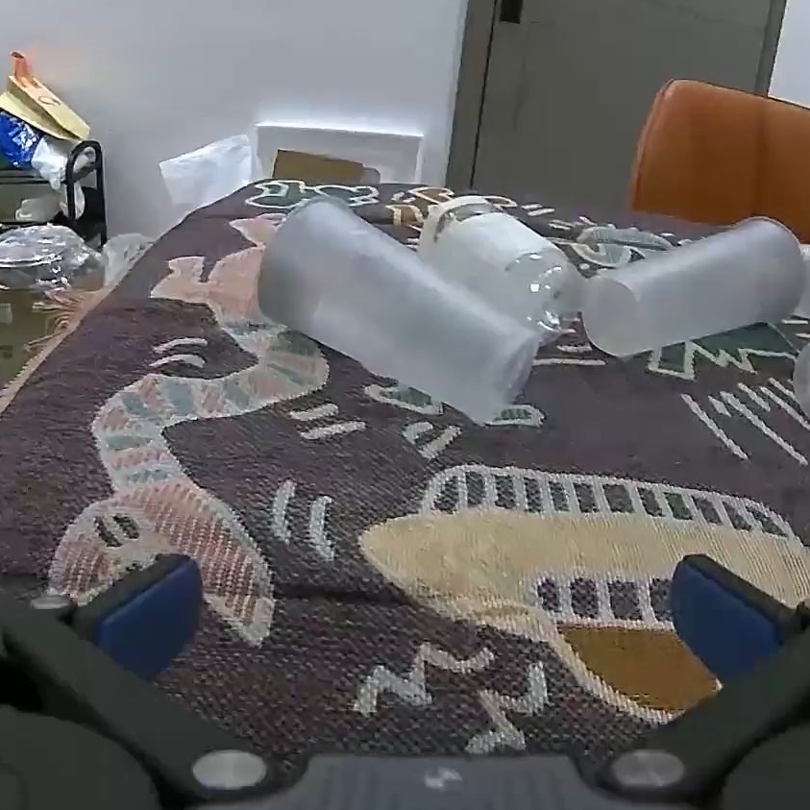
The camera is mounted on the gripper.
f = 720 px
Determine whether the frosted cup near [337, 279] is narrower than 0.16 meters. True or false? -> true
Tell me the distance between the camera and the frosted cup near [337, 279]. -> 0.385 meters
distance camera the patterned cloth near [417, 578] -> 0.277 meters
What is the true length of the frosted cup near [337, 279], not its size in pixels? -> 0.160 meters
